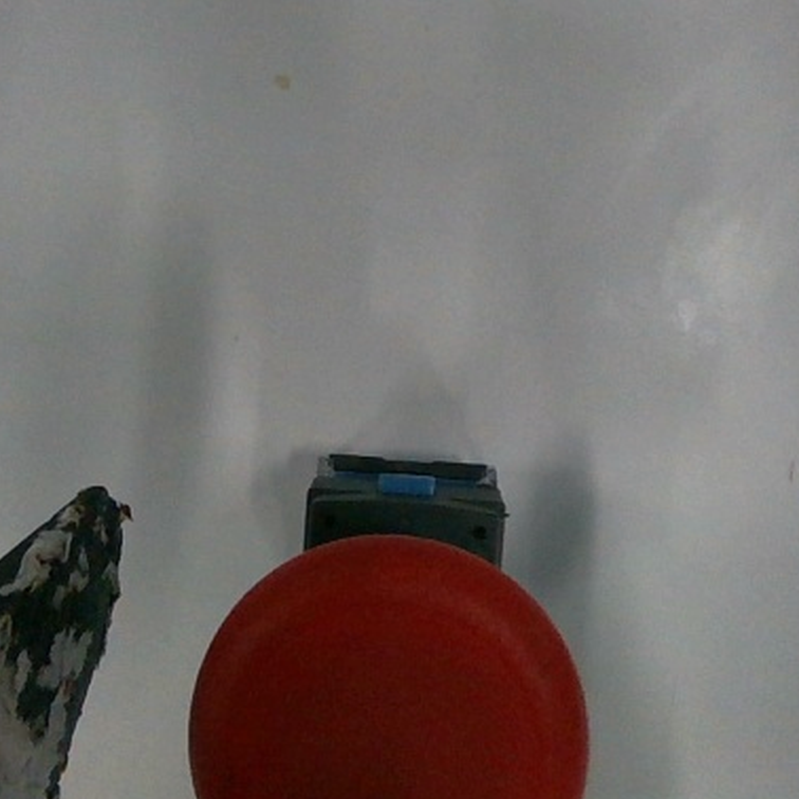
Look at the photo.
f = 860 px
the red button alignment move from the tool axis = 1.0 cm to the left / 0.2 cm down
